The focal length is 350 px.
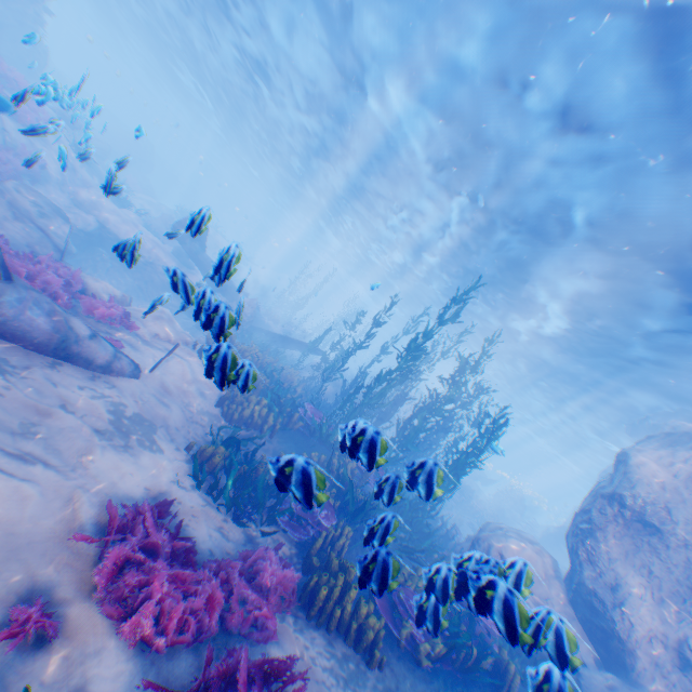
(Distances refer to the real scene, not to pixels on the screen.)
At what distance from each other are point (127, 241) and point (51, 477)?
11.2ft

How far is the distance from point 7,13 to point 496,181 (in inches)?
1225

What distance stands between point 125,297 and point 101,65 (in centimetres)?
10183

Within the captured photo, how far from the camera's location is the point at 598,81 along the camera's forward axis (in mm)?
8422

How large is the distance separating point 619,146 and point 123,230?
69.9 ft

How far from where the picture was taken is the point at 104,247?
1916 cm

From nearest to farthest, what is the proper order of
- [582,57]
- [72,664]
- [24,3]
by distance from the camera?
[72,664] < [582,57] < [24,3]

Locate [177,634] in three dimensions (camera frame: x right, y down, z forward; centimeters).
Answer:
(-184, 316, 379)

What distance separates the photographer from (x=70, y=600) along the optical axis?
11.7 ft

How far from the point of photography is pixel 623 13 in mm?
7121

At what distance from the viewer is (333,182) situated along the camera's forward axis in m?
27.6

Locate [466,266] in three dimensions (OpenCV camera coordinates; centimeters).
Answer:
(767, -505, 2200)

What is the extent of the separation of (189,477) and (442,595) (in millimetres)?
4973

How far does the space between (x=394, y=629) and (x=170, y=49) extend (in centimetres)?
4379

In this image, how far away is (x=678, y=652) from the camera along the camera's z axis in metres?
8.23

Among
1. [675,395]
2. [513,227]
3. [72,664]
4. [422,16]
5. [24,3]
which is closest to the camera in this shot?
[72,664]

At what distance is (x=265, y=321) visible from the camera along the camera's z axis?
24.2m

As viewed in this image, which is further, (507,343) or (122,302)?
(507,343)

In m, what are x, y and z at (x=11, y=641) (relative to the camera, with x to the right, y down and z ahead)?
(-2.92, 2.58, 3.02)

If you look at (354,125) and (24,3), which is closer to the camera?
(354,125)

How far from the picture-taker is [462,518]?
22500 mm

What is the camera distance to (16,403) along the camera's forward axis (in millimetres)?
5098

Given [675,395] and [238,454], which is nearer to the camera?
[238,454]
